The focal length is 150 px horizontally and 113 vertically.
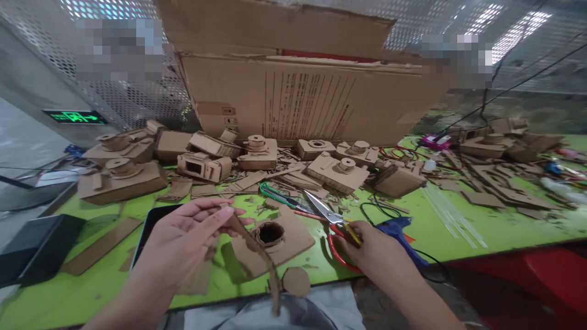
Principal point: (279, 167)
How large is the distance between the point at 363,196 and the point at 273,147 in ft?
1.08

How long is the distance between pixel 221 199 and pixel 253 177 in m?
0.23

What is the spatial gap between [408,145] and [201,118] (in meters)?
0.87

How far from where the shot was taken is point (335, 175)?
0.41 meters

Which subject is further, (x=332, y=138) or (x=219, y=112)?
(x=332, y=138)

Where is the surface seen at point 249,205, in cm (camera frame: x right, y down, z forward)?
(-7.5, 12.9, 37.7)

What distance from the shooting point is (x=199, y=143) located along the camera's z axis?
0.40 m

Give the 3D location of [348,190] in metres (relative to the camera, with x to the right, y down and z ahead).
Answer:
(0.185, 0.083, 0.398)

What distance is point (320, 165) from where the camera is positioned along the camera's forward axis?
1.435 ft

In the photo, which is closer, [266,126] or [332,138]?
[266,126]

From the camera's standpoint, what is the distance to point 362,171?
1.373ft

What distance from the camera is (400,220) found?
1.178 ft

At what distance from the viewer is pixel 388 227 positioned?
33.8 centimetres

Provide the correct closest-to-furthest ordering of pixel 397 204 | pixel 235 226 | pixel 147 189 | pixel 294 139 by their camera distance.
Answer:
pixel 235 226
pixel 147 189
pixel 397 204
pixel 294 139

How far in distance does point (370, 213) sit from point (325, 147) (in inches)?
11.26

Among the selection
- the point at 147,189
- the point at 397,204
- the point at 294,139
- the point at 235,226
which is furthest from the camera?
the point at 294,139

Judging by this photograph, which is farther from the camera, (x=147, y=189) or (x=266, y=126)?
(x=266, y=126)

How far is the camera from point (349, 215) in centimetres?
37.8

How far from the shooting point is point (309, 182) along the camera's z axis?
1.403 feet

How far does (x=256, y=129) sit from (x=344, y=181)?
35.1cm

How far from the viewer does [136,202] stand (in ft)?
1.15

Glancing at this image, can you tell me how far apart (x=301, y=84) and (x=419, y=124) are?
807 mm

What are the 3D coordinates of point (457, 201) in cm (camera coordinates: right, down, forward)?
(54.0, 14.0, 45.0)
